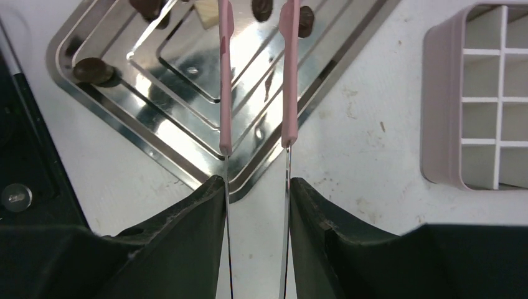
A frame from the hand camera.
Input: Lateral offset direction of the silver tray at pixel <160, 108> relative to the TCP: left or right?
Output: Left
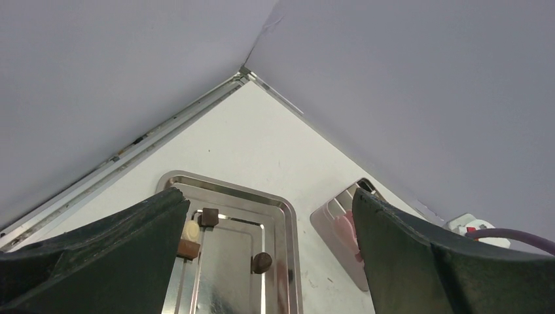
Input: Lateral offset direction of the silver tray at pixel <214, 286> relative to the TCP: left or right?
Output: Left
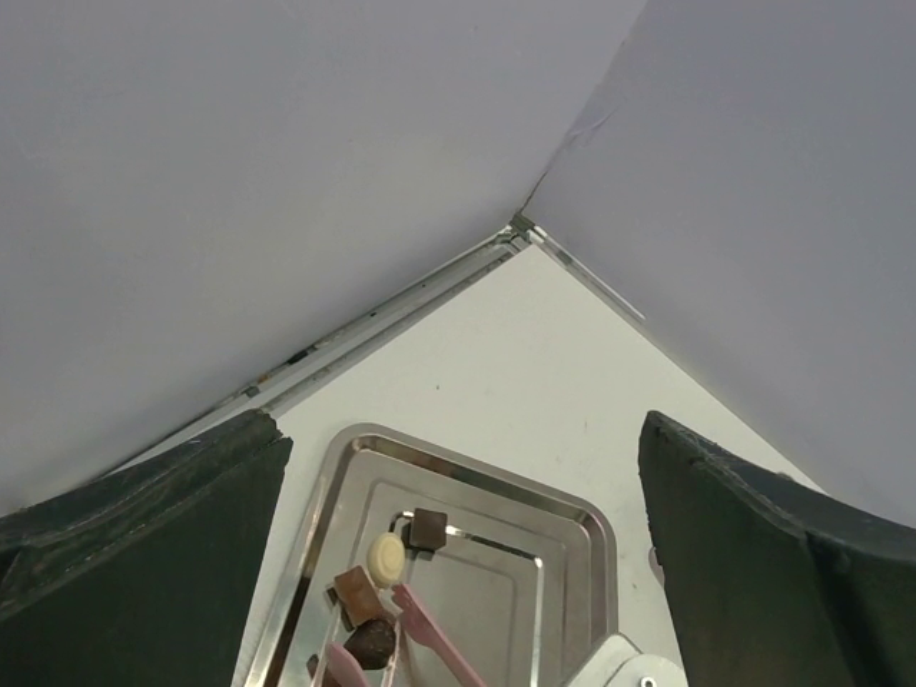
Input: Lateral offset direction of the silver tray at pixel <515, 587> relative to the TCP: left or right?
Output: Right
